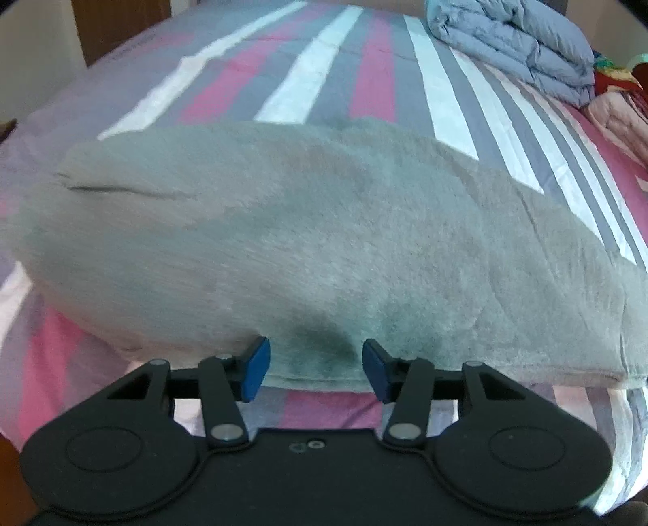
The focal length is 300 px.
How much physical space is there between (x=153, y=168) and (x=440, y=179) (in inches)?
9.76

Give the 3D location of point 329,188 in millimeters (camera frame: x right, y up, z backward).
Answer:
(11, 67, -217)

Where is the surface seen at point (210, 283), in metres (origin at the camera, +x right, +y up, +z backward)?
(-0.065, -0.003, -0.183)

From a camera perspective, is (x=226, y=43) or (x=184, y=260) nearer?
(x=184, y=260)

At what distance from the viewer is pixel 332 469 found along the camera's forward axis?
5.2 centimetres

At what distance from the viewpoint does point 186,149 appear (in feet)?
0.77

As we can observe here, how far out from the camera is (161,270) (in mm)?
182

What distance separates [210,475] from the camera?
48 millimetres

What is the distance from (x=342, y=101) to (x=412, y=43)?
0.42m

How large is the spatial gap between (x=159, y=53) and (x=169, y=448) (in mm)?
686

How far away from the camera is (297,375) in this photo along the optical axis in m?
0.17

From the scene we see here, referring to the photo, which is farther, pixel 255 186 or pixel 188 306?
pixel 255 186

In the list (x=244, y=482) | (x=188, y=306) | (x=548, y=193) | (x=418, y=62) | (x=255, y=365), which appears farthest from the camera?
(x=418, y=62)

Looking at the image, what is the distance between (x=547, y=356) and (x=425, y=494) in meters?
0.21

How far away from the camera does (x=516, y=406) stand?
0.06 metres

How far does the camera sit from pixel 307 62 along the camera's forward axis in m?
0.39

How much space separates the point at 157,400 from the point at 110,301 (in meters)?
0.14

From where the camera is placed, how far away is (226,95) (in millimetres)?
327

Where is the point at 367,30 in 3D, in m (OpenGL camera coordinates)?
(0.130, 0.606, -0.543)

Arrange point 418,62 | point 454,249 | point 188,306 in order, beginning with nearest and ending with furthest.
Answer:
point 188,306
point 454,249
point 418,62

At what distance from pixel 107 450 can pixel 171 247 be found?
0.17m

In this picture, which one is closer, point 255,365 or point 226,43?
point 255,365

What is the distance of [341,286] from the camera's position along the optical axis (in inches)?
7.48
